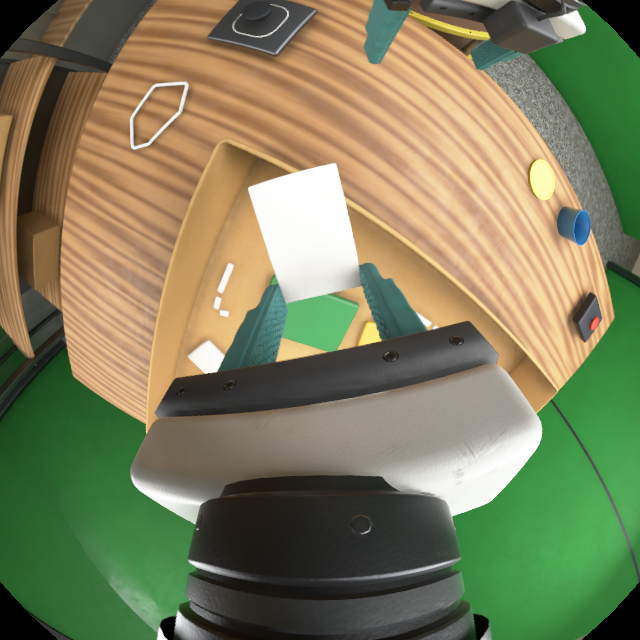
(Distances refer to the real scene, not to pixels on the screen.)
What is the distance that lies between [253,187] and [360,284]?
10.2cm

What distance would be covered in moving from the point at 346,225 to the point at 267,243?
55mm

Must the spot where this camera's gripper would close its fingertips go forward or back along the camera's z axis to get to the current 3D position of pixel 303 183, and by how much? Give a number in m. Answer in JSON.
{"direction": "back", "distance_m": 0.041}

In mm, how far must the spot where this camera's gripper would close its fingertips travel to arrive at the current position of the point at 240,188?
307

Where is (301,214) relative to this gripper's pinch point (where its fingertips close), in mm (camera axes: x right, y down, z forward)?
(-14, -46, -30)

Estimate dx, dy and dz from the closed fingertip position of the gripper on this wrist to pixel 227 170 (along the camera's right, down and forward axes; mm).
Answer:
(-122, -172, 85)

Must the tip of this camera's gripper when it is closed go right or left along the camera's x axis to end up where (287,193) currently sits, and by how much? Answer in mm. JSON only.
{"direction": "left", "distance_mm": 23}

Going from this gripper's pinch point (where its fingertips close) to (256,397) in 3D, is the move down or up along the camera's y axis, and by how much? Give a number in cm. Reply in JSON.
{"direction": "down", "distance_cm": 4.6}

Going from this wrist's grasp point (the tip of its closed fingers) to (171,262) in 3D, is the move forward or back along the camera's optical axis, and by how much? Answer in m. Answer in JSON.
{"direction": "forward", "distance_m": 0.086}

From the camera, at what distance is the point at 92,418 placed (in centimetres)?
131.8

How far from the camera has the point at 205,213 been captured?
29.0cm

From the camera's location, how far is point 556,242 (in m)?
0.408

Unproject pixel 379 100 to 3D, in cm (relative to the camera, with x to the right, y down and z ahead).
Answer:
(10.2, -37.8, 30.3)

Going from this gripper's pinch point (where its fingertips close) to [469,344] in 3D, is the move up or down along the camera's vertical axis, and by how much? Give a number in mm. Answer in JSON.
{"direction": "down", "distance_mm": 31}

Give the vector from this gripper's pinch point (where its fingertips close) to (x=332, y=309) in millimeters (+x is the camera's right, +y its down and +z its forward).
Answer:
(23, 3, 299)

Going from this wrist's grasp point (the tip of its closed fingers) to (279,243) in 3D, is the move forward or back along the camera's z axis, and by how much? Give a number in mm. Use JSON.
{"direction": "back", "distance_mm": 20}

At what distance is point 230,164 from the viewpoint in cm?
26.5

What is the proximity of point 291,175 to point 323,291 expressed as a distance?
8.5cm

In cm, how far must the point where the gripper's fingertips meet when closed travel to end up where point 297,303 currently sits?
29.5

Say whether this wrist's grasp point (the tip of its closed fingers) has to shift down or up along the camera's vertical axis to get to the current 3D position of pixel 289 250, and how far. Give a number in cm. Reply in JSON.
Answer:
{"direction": "up", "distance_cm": 2.4}
